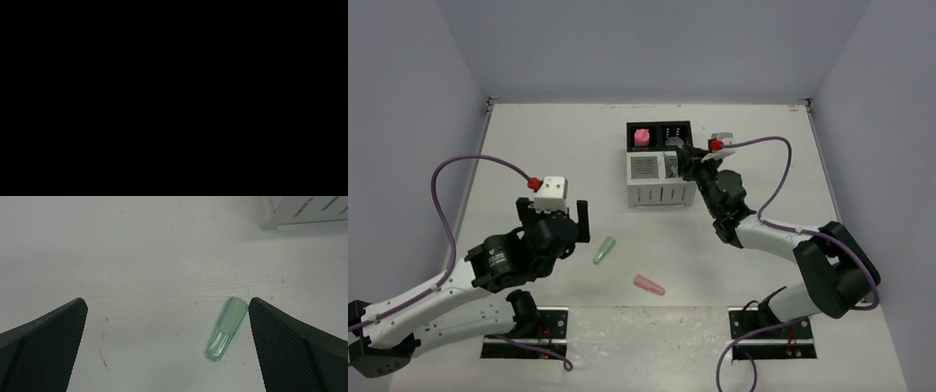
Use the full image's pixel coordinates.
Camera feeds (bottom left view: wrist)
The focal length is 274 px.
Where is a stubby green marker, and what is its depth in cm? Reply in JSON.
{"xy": [225, 328], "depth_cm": 34.2}
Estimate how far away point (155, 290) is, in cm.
36.5
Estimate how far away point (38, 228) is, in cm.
38.7
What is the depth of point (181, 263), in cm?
37.5
